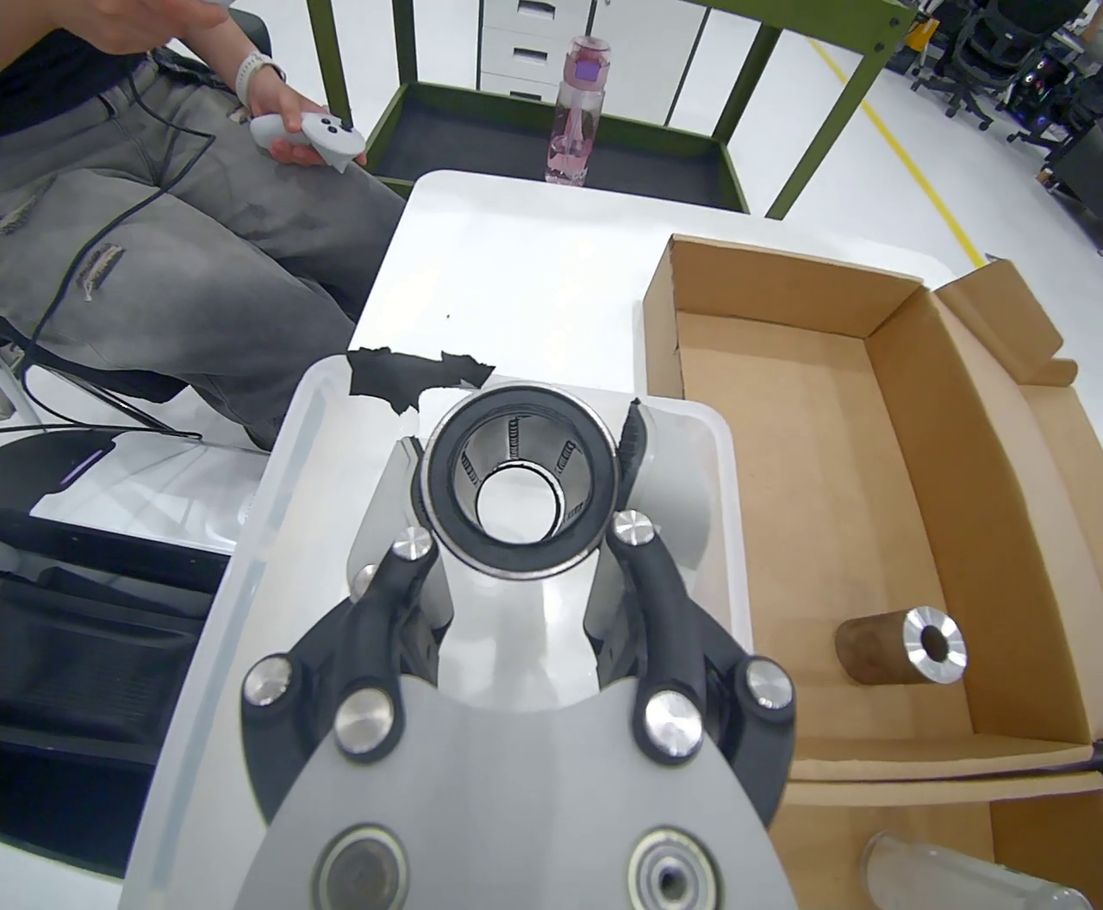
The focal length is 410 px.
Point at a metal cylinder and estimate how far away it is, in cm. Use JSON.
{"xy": [906, 645], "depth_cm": 19.3}
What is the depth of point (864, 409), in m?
0.324
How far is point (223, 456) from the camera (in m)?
0.519
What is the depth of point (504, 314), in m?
0.345
